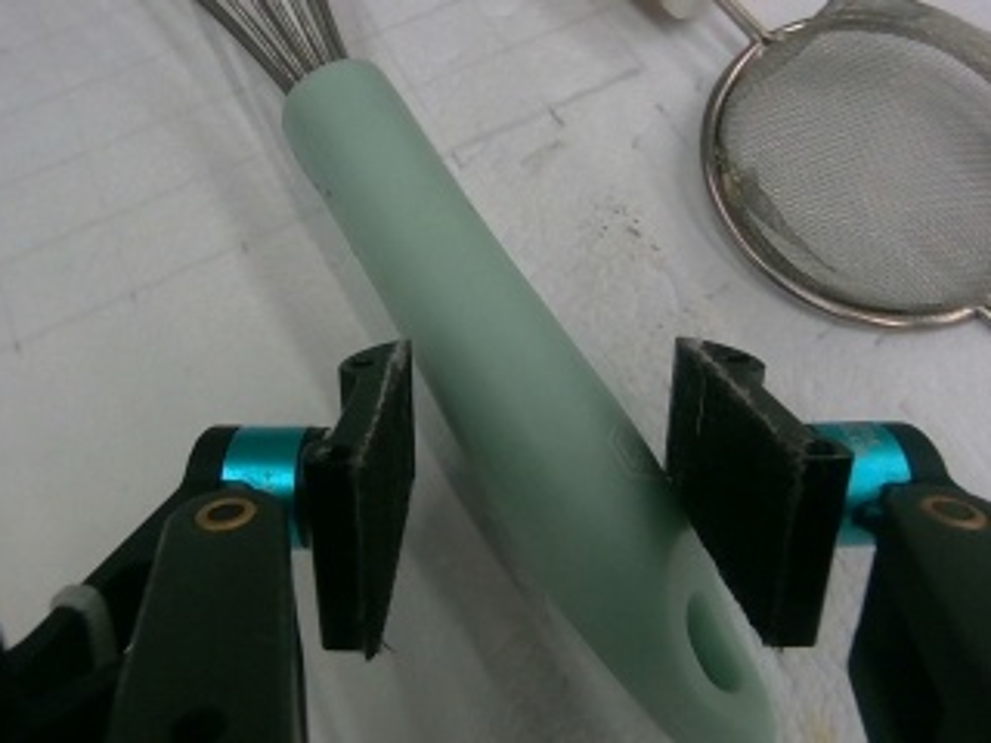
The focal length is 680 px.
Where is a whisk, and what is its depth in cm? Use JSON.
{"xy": [608, 549], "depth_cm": 8.1}
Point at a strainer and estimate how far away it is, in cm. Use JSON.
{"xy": [890, 162], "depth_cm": 13.7}
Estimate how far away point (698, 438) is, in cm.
8.5
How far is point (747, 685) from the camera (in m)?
0.098
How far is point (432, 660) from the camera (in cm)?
10.7
